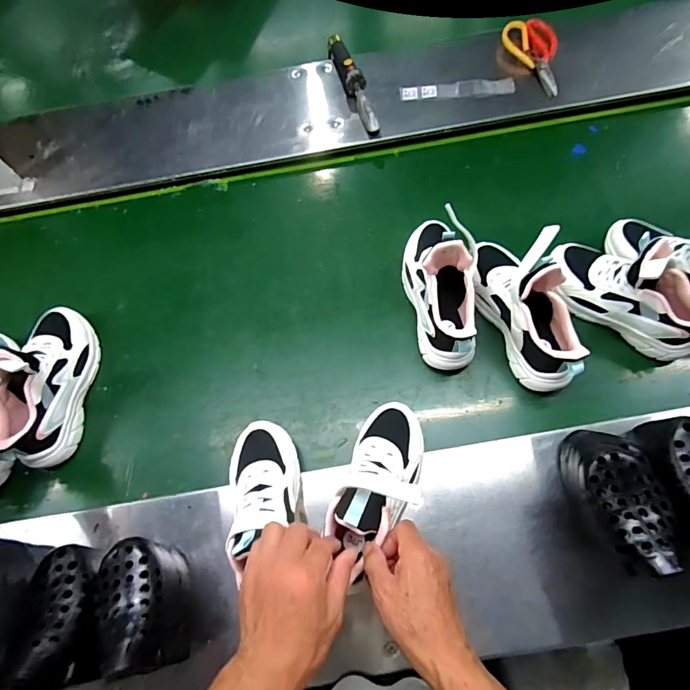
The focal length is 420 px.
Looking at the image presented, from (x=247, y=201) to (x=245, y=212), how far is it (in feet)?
0.079

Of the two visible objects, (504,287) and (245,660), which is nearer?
(245,660)

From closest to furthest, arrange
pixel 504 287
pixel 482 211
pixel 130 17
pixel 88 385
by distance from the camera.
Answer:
pixel 504 287
pixel 88 385
pixel 482 211
pixel 130 17

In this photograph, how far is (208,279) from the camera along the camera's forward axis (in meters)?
0.734

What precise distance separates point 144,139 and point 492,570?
3.076ft

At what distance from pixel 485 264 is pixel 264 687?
1.856ft

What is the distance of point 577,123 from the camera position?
0.774m

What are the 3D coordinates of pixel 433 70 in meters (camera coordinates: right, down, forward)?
(0.173, -0.539, 0.825)

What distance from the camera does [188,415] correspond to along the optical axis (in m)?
0.633

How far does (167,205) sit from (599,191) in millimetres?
786

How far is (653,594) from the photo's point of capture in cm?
49.1

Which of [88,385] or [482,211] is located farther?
[482,211]

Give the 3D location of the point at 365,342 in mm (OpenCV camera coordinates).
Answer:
(32, -4, 660)

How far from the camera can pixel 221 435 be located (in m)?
0.625

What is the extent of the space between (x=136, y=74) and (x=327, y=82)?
1.809 meters

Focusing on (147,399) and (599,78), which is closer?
(147,399)

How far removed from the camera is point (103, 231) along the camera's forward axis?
31.29 inches

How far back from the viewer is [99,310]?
0.724 metres

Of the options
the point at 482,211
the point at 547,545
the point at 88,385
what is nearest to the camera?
the point at 547,545

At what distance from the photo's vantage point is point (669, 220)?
2.295ft

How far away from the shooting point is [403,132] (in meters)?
0.786

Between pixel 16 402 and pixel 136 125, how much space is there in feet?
1.872

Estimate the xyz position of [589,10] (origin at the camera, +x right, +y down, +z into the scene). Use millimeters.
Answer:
(502, -687, 864)
